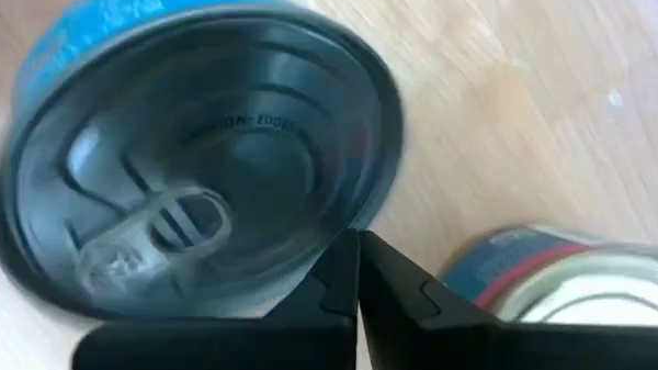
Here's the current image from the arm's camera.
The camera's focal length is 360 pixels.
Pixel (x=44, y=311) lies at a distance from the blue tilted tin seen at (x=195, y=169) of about 8 centimetres.
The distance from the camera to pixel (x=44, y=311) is 13 centimetres.
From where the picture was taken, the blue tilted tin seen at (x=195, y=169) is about 12 centimetres away.
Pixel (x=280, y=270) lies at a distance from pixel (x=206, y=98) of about 7 centimetres.
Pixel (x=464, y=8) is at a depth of 13 centimetres.
